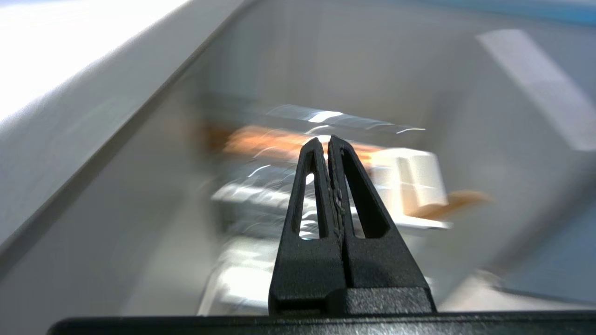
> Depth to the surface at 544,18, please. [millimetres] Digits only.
500
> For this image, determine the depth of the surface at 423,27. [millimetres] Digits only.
537
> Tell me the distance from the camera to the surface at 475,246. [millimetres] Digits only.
436
